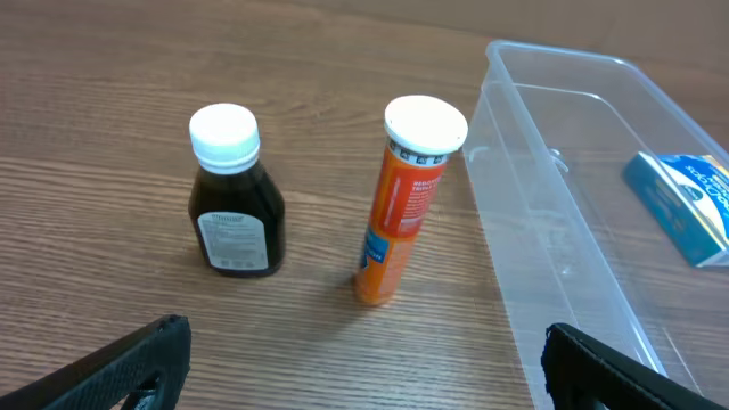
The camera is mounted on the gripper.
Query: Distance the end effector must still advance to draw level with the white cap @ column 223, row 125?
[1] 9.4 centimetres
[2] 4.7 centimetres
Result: [1]
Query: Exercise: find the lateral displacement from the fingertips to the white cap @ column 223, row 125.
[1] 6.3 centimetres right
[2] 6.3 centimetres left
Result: [2]
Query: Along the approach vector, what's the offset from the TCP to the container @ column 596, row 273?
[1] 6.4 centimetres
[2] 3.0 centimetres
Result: [1]
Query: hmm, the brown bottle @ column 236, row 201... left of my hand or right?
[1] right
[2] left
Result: [2]
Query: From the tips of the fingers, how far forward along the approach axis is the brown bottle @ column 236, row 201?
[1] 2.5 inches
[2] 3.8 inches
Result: [2]
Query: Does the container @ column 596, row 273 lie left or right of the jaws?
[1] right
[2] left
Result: [1]
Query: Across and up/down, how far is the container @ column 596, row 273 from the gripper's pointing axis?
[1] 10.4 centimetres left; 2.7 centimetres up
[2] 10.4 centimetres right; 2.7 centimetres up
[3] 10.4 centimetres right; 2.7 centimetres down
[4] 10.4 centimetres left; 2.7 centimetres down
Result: [3]
